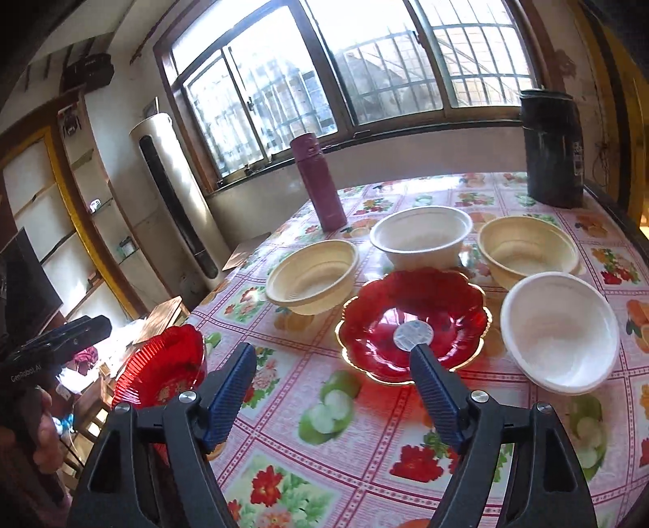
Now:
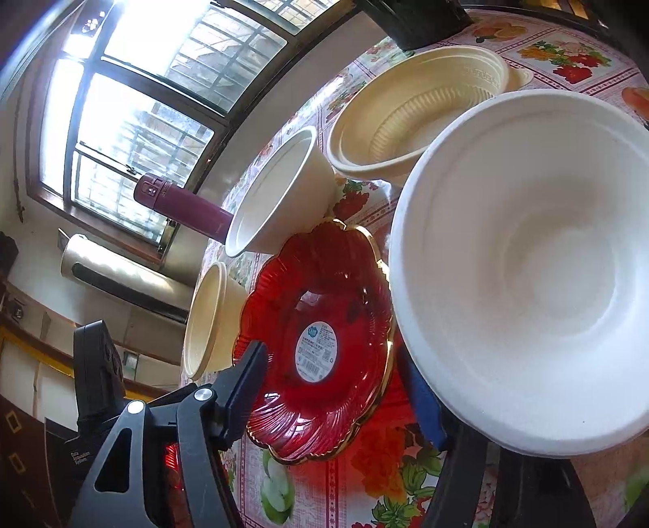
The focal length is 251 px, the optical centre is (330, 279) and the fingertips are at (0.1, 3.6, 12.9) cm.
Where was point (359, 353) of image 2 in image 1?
[445, 346]
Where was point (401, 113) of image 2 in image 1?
[515, 243]
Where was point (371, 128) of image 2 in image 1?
[497, 241]
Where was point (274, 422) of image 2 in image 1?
[371, 360]
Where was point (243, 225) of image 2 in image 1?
[383, 234]
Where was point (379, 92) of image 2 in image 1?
[515, 225]
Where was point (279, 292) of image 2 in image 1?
[397, 290]
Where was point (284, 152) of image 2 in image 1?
[433, 212]
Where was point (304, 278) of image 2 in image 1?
[420, 292]
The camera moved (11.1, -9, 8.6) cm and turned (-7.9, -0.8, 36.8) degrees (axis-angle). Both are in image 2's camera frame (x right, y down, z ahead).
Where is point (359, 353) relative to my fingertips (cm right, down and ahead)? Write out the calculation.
Match in image 1: (445, 346)
Lens distortion: large, but it has little effect on this depth
With the camera's turn undone = (445, 346) rotated by (7.9, 0.8, -36.8) degrees = (455, 230)
Disparity in y = 230 - 353 = -123 px
Pixels from centre = 230 - 279 = -49 px
Depth = (focal length * move down - pixels from centre * move ahead) / disparity = (251 * (-9) - (-49) * 8.6) / (-123) = (-2259 - (-421.4)) / (-123) = -1837.6 / (-123) = 14.9 cm
Right of the camera: about 1.8 cm
Down from the camera: about 4.6 cm
Offset = (right, down, depth) - fingertips = (1.8, 4.6, 14.9) - (0.1, 3.6, 12.9) = (1.7, 1.0, 2.0) cm
Between the fingers? no
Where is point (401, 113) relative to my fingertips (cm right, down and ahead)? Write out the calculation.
Match in image 1: (515, 243)
Lens distortion: too large to triangulate
Depth: about 17.9 cm
Right of the camera: about 6.2 cm
Down from the camera: about -14.6 cm
Offset = (right, down, depth) - fingertips = (6.2, -14.6, 17.9) - (0.1, 3.6, 12.9) = (6.1, -18.2, 5.0) cm
Between the fingers? no
